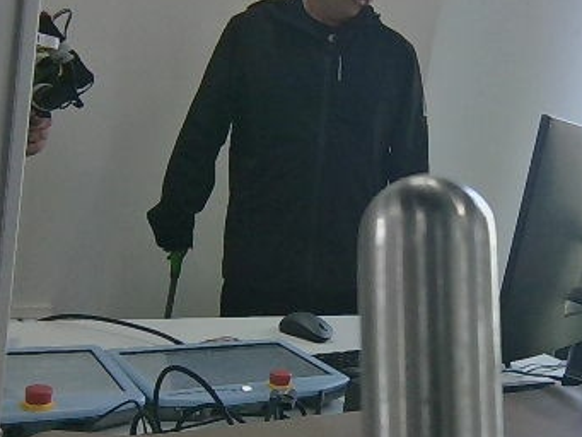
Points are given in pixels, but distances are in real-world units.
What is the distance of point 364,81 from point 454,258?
1.604 metres

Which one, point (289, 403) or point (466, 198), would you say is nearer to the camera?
point (466, 198)

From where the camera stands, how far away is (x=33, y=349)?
1.099 metres

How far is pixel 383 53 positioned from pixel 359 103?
0.403ft

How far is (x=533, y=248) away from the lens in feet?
3.199

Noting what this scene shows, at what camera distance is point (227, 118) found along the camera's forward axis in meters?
1.695

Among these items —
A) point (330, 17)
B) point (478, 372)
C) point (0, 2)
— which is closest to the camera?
point (478, 372)

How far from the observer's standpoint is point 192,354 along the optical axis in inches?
46.32

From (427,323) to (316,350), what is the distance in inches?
50.95

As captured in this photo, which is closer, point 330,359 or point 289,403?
point 289,403

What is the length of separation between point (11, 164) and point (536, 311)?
70.7 cm

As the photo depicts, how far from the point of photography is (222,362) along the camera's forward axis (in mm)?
1151

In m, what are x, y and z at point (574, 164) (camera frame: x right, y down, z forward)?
(0.369, -0.071, 1.011)

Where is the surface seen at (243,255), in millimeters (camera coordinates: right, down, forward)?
(-101, 79, 1709)

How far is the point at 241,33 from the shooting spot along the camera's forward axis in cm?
166.2

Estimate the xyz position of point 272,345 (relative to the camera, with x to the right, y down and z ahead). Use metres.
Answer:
(-0.030, 0.202, 1.261)

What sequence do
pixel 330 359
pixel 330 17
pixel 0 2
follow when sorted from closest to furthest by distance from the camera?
1. pixel 0 2
2. pixel 330 359
3. pixel 330 17

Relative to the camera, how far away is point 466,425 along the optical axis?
0.329 ft

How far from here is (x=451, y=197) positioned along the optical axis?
10.9 cm

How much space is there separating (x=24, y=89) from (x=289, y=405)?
0.467 m

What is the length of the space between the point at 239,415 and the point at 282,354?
212mm

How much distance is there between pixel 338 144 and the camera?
1666 millimetres

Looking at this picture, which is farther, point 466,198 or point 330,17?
point 330,17
